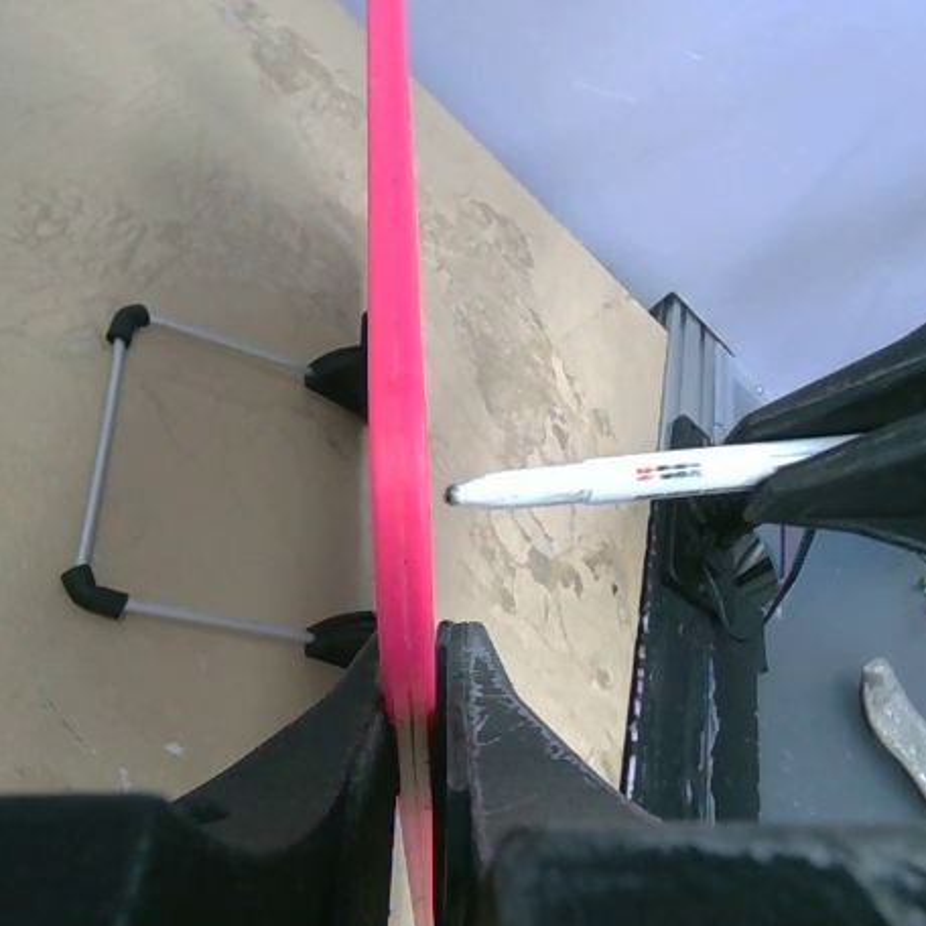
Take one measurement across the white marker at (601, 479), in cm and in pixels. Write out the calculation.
Physical size ≈ 7.6 cm
Edges: (445, 494), (789, 463)
Size in pixels = √((789 − 445)² + (494 − 463)²) = 345 px
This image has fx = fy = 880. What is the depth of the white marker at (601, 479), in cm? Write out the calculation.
Distance = focal length × physical size / size in pixels = 880 × 7.6 / 345 = 19.4 cm
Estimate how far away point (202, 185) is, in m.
0.491
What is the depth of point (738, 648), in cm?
62.5
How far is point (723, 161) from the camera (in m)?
0.798
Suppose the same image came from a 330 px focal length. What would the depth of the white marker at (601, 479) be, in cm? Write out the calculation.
Distance = focal length × physical size / size in pixels = 330 × 7.6 / 345 = 7.3 cm
